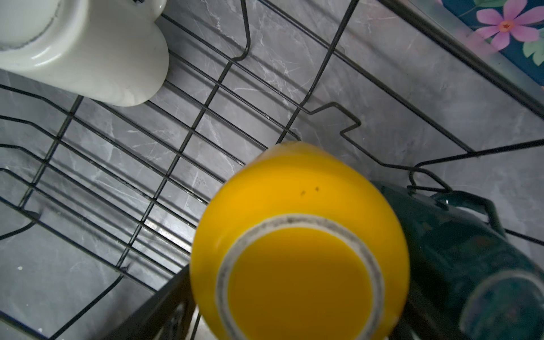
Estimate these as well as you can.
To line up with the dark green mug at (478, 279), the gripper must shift right.
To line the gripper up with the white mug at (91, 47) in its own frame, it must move 3.8 inches up.
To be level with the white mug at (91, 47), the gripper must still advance 2.8 inches.
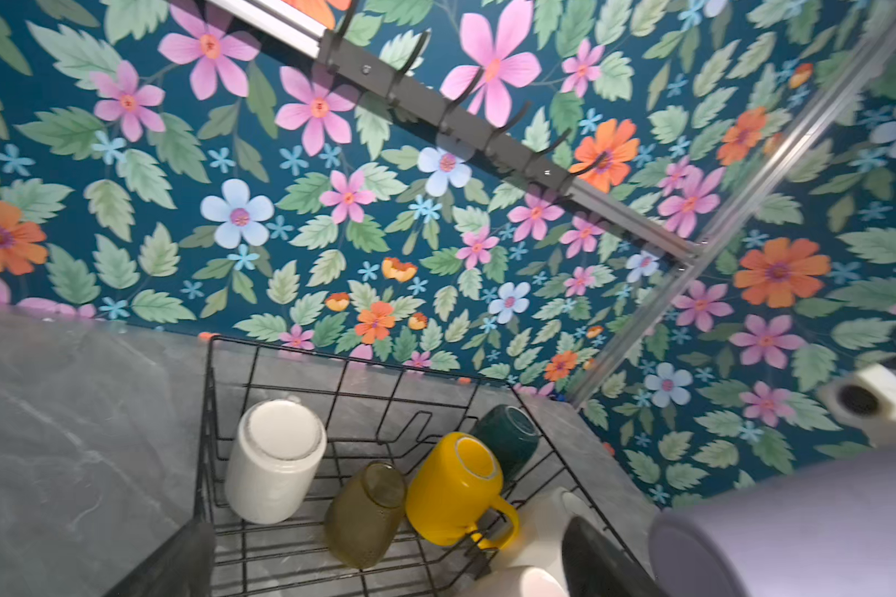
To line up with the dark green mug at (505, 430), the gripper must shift right.
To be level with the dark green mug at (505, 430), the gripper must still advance 11.6 inches.
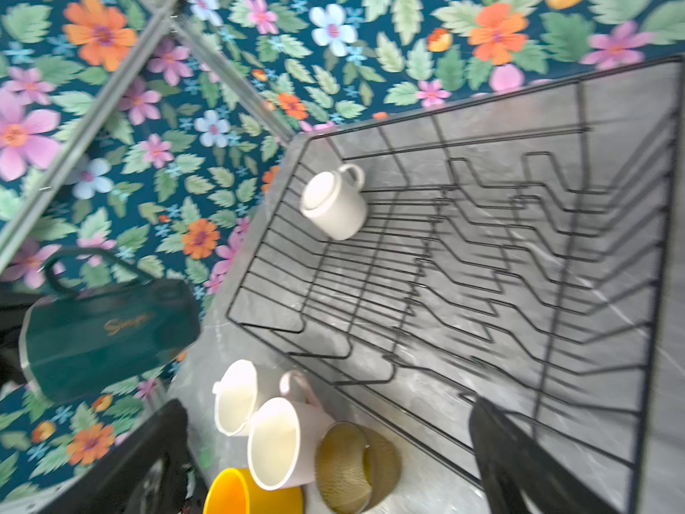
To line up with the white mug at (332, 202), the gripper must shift right.
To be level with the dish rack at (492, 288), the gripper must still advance 8.8 inches.
